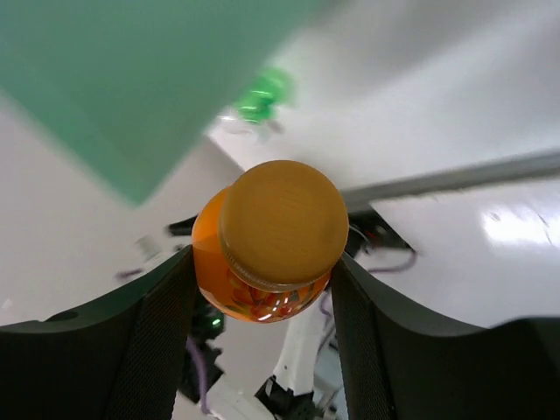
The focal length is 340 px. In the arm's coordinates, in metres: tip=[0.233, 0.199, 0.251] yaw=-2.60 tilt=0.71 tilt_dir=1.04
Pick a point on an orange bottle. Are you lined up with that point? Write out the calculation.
Orange bottle: at (269, 236)
Spot straight below the gripper: above the image
Gap right in the image ~ 0.008 m
Gap up in the image ~ 0.051 m (measured in the arm's xy plane; from this camera angle, the point appears below the landing spot)
Image right, in the arm's axes = (cos(yaw), sin(yaw)) = (cos(-2.60), sin(-2.60)) = (-0.857, -0.516)
Image up, in the arm's axes = (-sin(yaw), cos(yaw)) = (0.516, -0.857)
Move = gap right * image right + gap up * image up = 0.008 * (-0.857, -0.516) + 0.051 * (0.516, -0.857) = (0.019, -0.048) m
Target = tip + move = (0.233, 0.199) + (0.019, -0.048) = (0.252, 0.151) m
Length of the move = sqrt(0.019**2 + (-0.048)**2) = 0.052 m
Lined up (within 0.02 m)? 0.052 >= 0.02, so no
